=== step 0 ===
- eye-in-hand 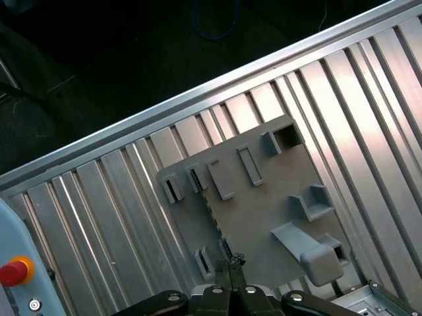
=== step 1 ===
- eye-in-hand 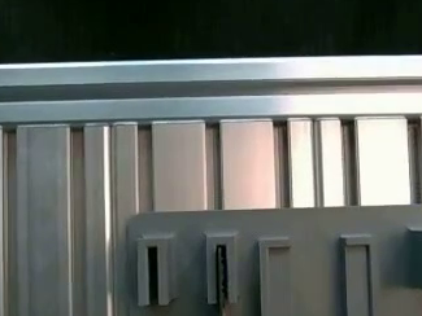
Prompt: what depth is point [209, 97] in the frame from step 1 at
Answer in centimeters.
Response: 30.8 cm.

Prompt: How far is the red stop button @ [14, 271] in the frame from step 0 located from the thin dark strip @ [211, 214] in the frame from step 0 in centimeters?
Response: Looks like 25.9 cm.

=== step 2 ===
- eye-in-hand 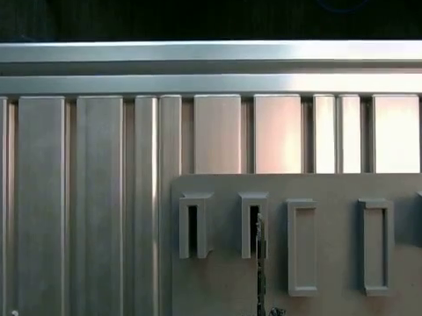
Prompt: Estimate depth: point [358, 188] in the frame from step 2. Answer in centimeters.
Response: About 21.6 cm from the camera.

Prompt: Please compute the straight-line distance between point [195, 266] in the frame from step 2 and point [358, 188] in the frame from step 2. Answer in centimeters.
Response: That's roughly 11.5 cm.

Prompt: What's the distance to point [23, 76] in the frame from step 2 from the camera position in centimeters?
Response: 24.3 cm or so.

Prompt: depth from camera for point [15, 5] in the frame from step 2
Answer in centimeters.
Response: Roughly 108.8 cm.

